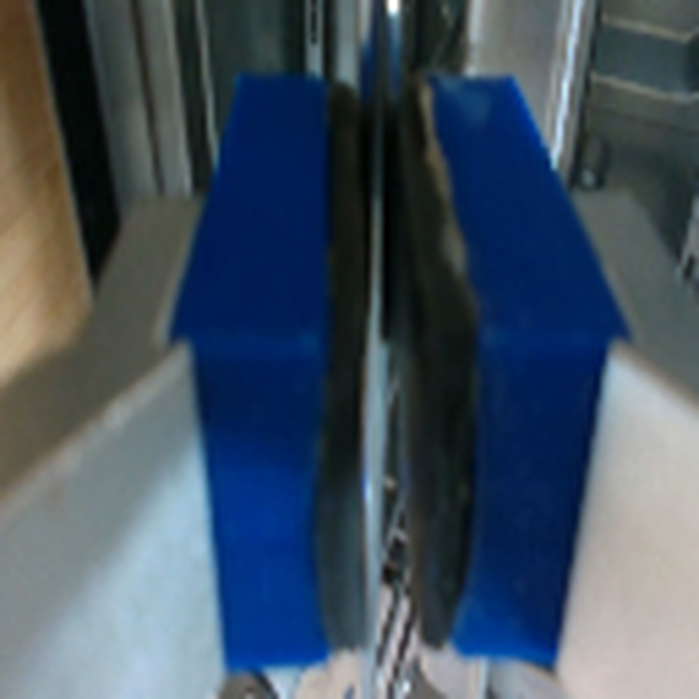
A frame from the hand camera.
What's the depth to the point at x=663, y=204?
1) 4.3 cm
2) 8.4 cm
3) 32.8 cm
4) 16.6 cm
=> 3) 32.8 cm
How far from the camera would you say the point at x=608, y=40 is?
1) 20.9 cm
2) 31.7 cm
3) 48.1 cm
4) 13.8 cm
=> 2) 31.7 cm
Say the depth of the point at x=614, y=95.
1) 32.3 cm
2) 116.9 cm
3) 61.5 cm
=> 1) 32.3 cm
